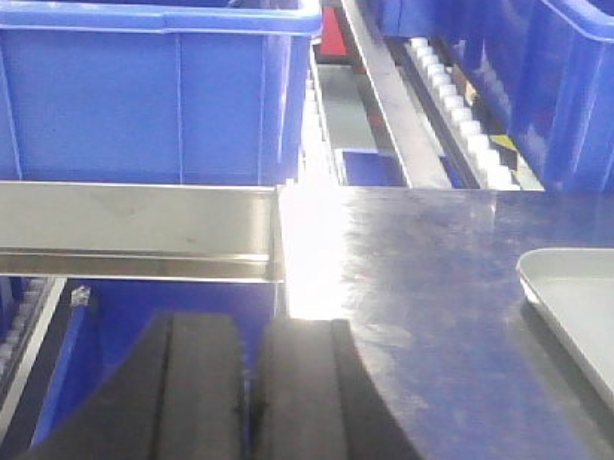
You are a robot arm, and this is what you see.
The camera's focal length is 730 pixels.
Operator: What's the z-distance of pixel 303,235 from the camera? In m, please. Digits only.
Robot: 0.544
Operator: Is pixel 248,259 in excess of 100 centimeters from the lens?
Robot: no
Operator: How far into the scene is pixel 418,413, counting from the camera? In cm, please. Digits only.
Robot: 36.7
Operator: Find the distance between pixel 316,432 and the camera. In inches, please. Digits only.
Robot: 3.6
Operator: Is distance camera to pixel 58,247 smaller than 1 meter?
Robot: yes
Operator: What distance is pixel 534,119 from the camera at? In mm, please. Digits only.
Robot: 665
